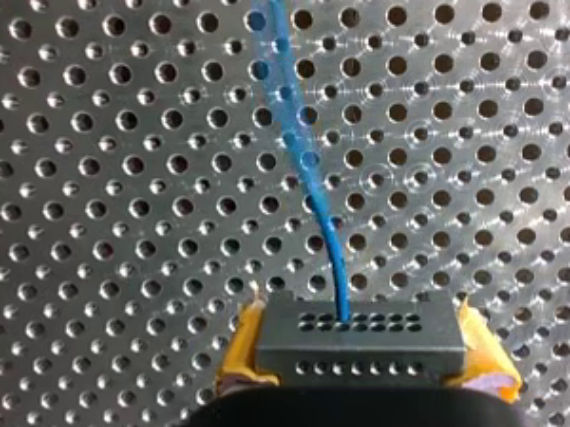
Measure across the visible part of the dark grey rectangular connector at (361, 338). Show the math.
Physical size: about 4.0 cm
Edge pixels: (259, 338), (460, 338)
Size in pixels = 460 - 259 = 201 px
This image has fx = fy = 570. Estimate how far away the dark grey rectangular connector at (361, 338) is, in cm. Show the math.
Depth = focal length * physical size / size in pixels = 570 * 4.0 / 201 = 11.3 cm
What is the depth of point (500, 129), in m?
0.257
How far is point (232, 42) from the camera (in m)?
0.248
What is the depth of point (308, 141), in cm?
25.8
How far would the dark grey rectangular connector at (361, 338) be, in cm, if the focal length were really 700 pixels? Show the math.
Depth = focal length * physical size / size in pixels = 700 * 4.0 / 201 = 13.9 cm
